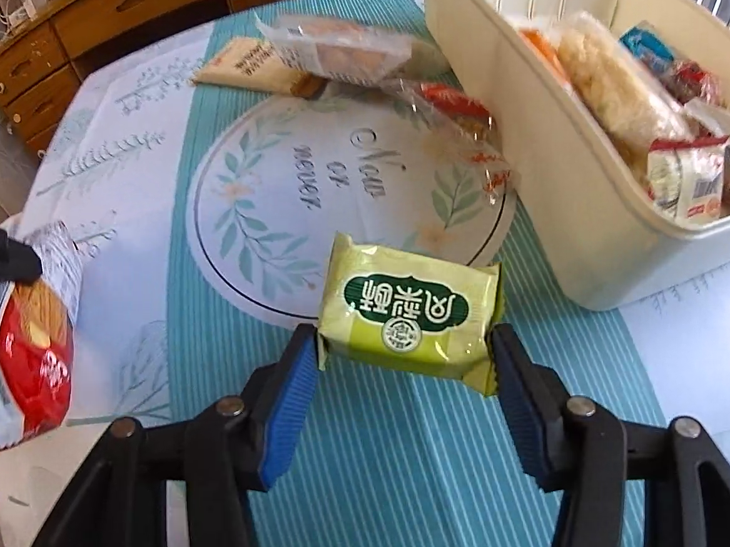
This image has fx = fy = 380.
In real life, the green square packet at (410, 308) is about 0.053 m long.
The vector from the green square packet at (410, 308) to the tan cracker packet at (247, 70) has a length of 0.261 m.
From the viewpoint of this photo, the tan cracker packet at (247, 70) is 0.277 m away.
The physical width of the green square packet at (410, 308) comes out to 0.038 m.
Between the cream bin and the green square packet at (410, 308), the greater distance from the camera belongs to the cream bin.
